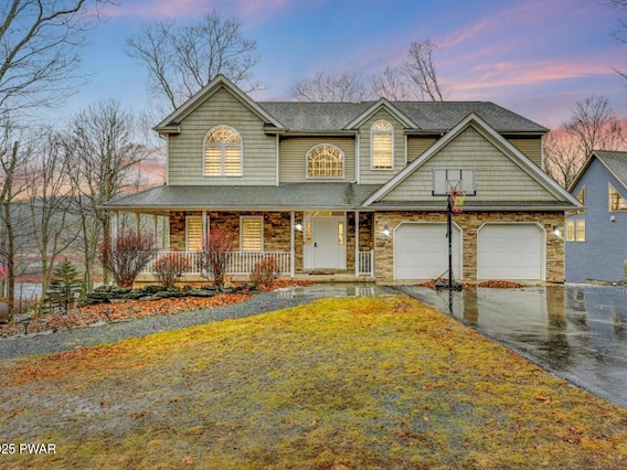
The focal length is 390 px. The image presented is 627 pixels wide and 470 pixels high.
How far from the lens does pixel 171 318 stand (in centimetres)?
970

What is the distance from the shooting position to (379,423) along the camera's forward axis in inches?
148

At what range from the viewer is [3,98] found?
38.3 feet

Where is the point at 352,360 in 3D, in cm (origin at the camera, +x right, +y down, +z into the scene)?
(58, 186, 578)

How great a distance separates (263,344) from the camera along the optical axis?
684 centimetres

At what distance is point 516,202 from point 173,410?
13985 mm

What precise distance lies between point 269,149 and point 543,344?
13.1 metres

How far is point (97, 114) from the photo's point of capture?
24.3m

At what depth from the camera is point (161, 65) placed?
2632cm

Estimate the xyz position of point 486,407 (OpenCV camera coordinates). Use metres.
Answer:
(1.80, 1.80, 3.99)

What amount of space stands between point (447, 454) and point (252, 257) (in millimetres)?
12654

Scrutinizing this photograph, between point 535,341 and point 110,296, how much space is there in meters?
11.7

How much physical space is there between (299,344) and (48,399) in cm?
353

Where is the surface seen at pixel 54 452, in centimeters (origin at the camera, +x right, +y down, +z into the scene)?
(-232, 196, 359)

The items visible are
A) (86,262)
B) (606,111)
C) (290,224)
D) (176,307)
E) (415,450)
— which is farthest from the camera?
(606,111)

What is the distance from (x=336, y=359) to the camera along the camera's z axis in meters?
5.85

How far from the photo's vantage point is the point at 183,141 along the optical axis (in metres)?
16.7

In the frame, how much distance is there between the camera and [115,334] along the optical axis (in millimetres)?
8459

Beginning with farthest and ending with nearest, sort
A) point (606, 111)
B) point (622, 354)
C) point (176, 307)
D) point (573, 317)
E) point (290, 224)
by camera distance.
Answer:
point (606, 111) > point (290, 224) > point (176, 307) > point (573, 317) > point (622, 354)

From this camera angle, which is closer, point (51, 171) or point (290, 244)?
point (290, 244)

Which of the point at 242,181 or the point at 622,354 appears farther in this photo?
the point at 242,181

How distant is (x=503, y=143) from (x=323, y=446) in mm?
14060

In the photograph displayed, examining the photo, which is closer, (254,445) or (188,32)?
(254,445)
